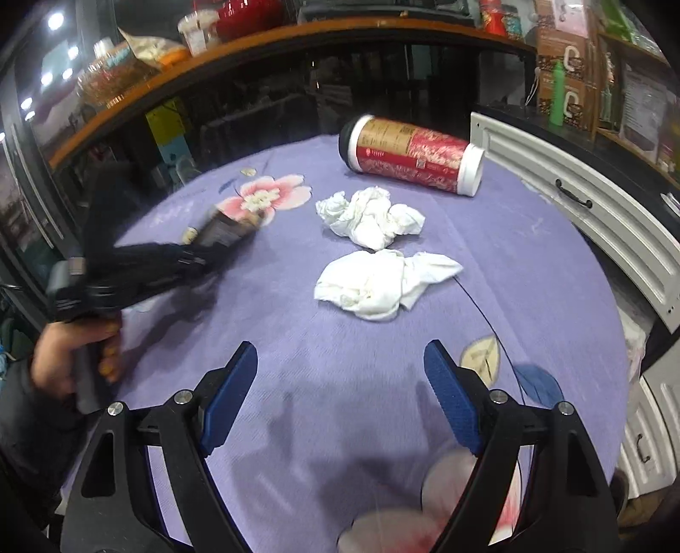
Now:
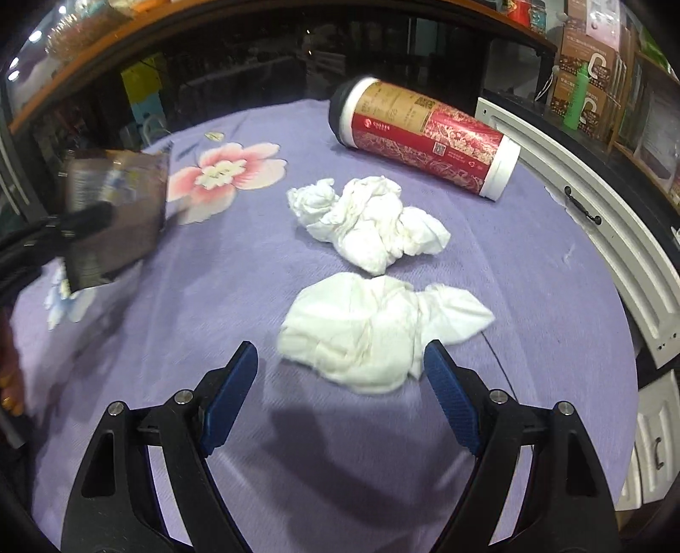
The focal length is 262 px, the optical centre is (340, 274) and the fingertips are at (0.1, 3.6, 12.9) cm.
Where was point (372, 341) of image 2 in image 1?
[374, 283]
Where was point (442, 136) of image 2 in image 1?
[421, 153]
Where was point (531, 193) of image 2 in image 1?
[506, 187]
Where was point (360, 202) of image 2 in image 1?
[363, 204]
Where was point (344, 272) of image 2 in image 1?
[357, 251]
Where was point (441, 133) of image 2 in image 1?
[420, 152]
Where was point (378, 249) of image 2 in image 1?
[377, 233]
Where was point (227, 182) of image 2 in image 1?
[267, 205]
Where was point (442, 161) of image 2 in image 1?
[424, 172]
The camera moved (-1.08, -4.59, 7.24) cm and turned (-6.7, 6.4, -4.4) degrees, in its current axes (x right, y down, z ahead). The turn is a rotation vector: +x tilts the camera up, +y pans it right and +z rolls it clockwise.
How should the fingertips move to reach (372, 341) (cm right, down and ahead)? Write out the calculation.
Match in image 1: (374, 283)
Lens distortion: small
Corrected for the turn = (374, 283) rotated by (6.7, -6.4, 4.4) degrees = (345, 254)
Shift in y = 254 - 341 = -87 px
Pixels from centre = 254 - 274 = -20 px
Depth = (focal length * move down - pixels from centre * move ahead) / shift = (262 * (-4.59) - (-20) * 7.24) / (-87) = (-1202.58 - (-144.8)) / (-87) = -1057.78 / (-87) = 12.2 cm
Right of the camera = (x - centre x) * depth / focal length = (372 - 340) * 12.2 / 262 = 1.5 cm
Down from the camera = (y - centre y) * depth / focal length = (341 - 274) * 12.2 / 262 = 3.1 cm
From the fingertips = (right, down, depth) - fingertips = (1.5, 3.1, 12.2) - (0.1, 3.6, 12.9) = (1.4, -0.5, -0.7) cm
Would closing now pinch that exact spot? yes
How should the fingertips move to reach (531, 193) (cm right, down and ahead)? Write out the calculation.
Match in image 1: (506, 187)
Lens distortion: too large to triangulate
Depth: about 22.2 cm
Right of the camera: about 21.1 cm
Down from the camera: about -9.0 cm
From the fingertips = (right, down, depth) - fingertips = (21.1, -9.0, 22.2) - (0.1, 3.6, 12.9) = (21.0, -12.6, 9.3) cm
Would closing now pinch that exact spot? no
